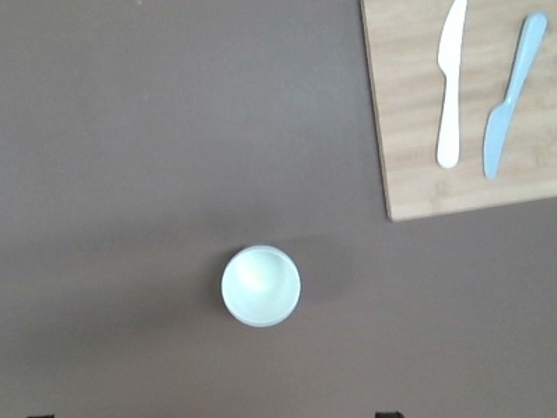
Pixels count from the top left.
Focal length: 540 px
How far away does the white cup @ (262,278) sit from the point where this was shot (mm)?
583 millimeters

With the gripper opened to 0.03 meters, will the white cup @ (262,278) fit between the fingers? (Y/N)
N

